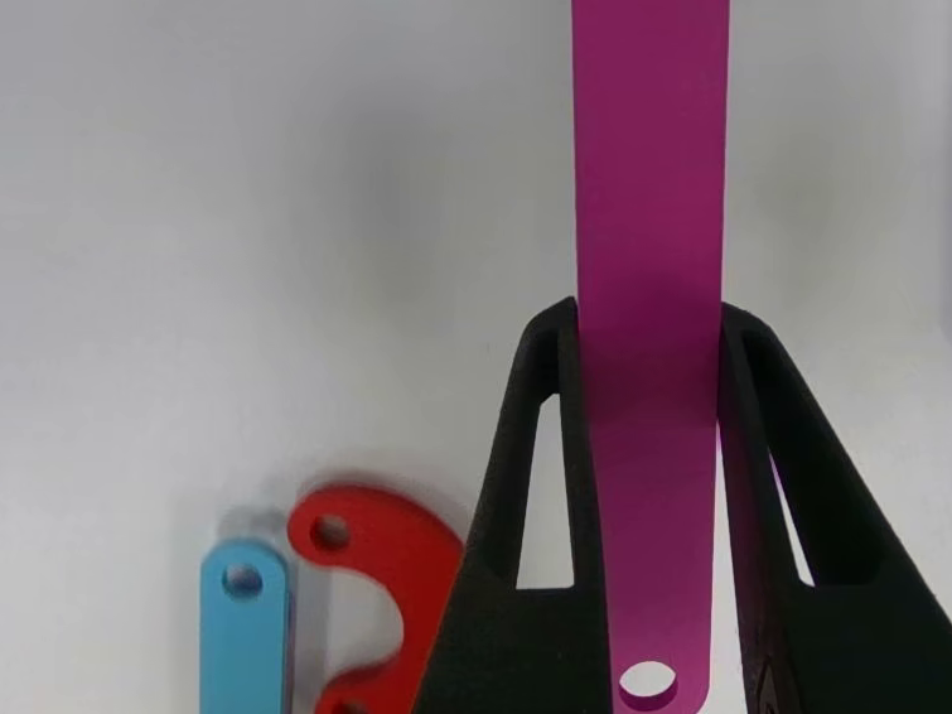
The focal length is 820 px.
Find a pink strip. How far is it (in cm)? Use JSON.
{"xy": [650, 169], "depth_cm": 11.0}
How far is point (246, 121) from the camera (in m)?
0.179
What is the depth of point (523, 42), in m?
0.176
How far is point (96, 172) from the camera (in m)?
0.181
